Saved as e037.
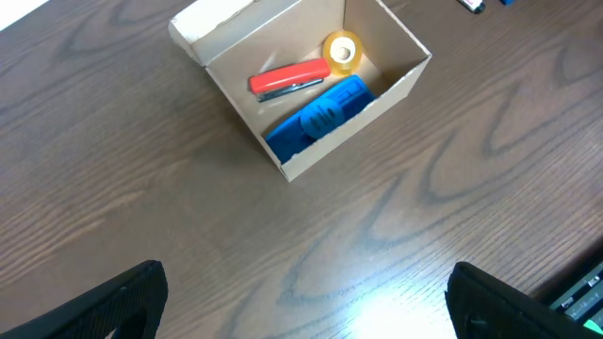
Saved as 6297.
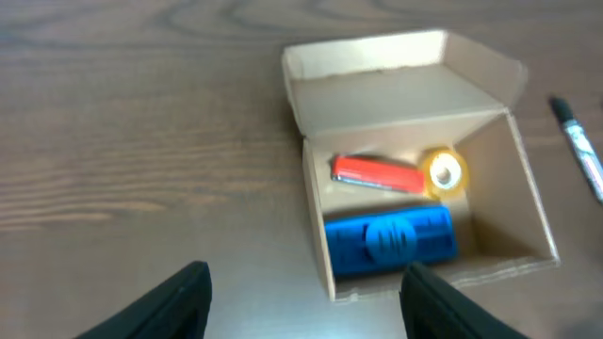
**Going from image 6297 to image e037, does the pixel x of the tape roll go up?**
no

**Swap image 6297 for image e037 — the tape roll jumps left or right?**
left

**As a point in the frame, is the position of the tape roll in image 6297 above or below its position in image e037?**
below

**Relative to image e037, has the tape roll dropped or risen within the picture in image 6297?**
dropped

